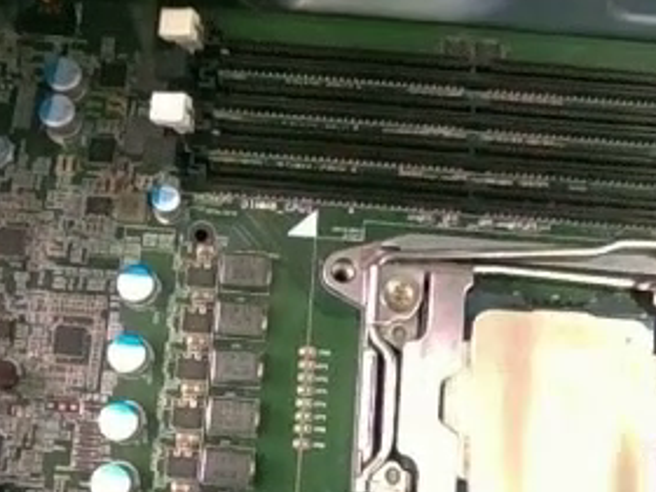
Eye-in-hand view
The point at (x=600, y=226) — depth? Round it.
Approximately 22 cm.
Camera distance of the point at (x=235, y=237)? Round it.
That's 21 cm.
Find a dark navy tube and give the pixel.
I don't see the dark navy tube anywhere in the frame.
